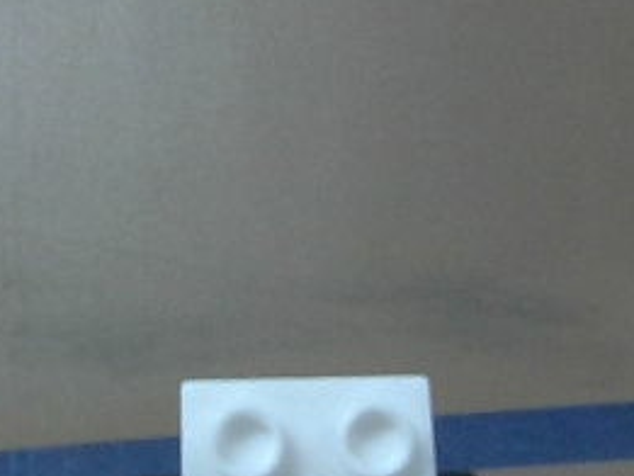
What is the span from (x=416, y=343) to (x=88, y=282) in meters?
0.07

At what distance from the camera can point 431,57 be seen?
0.23 meters

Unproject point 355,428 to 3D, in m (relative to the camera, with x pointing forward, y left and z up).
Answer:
(0.145, -0.005, -0.024)

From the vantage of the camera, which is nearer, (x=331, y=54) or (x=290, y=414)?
(x=290, y=414)

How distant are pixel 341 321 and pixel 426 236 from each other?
0.076 ft

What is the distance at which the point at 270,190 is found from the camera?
0.728ft

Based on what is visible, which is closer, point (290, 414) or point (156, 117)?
point (290, 414)

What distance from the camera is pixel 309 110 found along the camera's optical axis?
0.22 metres

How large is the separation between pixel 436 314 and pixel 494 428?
0.02m

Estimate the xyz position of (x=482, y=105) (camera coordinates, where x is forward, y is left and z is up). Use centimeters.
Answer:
(22.3, -3.2, 2.6)

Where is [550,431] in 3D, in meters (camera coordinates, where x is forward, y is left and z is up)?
(0.210, -0.042, -0.034)

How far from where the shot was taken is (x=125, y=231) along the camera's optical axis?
222 mm

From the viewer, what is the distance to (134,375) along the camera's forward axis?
0.22 m

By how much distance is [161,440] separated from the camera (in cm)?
21.4

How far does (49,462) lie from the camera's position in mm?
214

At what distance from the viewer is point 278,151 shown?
0.22 meters

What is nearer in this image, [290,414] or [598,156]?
[290,414]

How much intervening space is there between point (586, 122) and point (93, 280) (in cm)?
10.1

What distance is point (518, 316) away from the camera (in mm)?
214

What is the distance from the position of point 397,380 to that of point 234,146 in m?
0.09
